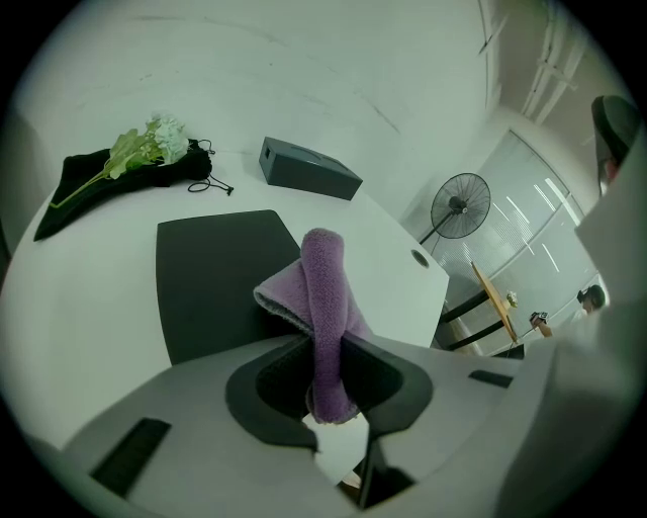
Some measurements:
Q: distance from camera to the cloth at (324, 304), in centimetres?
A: Maybe 9.7 centimetres.
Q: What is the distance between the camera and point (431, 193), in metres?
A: The depth is 1.676 metres.
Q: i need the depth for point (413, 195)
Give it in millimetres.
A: I'd estimate 1390 millimetres.
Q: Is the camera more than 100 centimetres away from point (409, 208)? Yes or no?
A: yes
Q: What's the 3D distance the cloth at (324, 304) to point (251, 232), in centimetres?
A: Just about 12.5 centimetres.
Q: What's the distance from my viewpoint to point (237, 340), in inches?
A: Approximately 3.8 inches.
